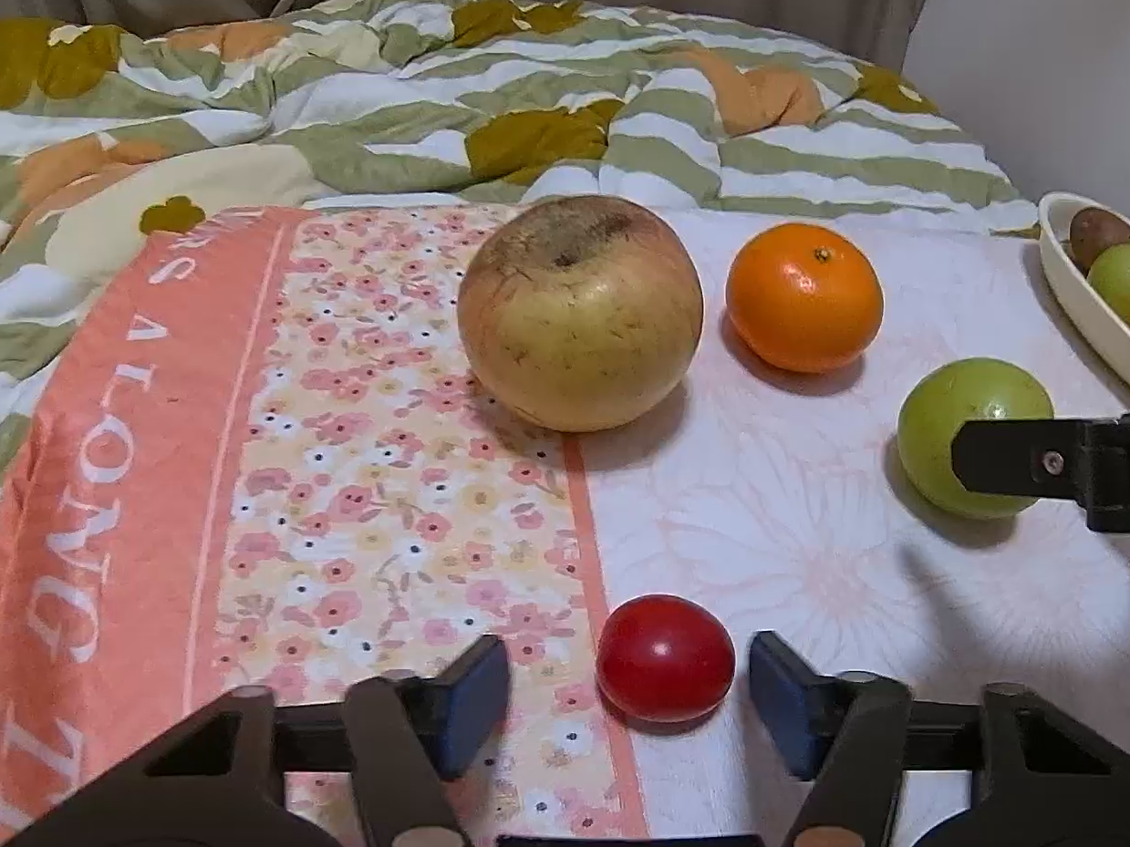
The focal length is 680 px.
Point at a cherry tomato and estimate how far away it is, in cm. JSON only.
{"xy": [667, 659], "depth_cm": 15.1}
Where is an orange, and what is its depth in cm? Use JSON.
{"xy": [803, 297], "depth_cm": 21.5}
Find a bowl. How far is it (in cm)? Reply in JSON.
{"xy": [1128, 355], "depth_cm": 26.2}
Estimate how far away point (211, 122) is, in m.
0.598
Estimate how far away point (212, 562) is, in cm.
16.8
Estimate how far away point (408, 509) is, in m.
0.188
